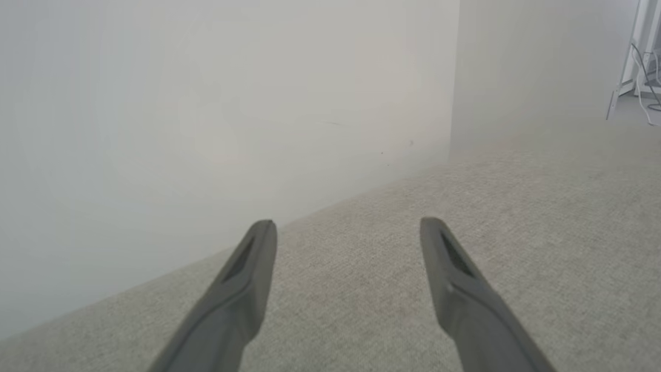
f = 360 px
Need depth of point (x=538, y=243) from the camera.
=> In this image, the depth of point (x=538, y=243) is roughly 215 millimetres.
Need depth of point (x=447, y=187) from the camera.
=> In this image, the depth of point (x=447, y=187) is roughly 313 millimetres.
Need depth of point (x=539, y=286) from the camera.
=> In this image, the depth of point (x=539, y=286) is roughly 183 millimetres.
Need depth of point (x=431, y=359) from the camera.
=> In this image, the depth of point (x=431, y=359) is roughly 156 millimetres.
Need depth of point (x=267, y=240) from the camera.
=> In this image, the depth of point (x=267, y=240) is roughly 92 millimetres.
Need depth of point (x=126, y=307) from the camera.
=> In this image, the depth of point (x=126, y=307) is roughly 225 millimetres.
